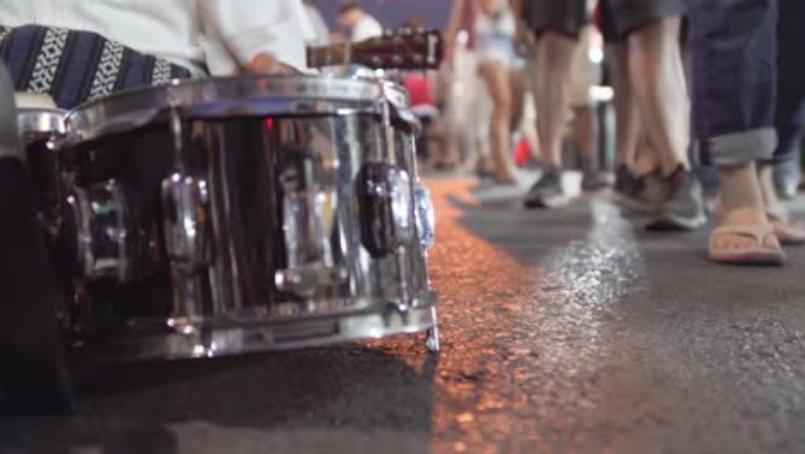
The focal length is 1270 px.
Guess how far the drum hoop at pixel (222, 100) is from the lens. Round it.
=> The camera is 144 centimetres from the drum hoop at pixel (222, 100).
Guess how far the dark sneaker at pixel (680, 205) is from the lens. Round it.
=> The camera is 293 centimetres from the dark sneaker at pixel (680, 205).
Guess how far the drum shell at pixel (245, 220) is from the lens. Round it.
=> The camera is 145 centimetres from the drum shell at pixel (245, 220).
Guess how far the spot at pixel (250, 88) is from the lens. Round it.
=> The camera is 145 centimetres from the spot at pixel (250, 88).
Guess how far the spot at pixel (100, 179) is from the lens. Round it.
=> The camera is 151 centimetres from the spot at pixel (100, 179).
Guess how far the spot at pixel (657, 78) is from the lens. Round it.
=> The camera is 293 centimetres from the spot at pixel (657, 78).
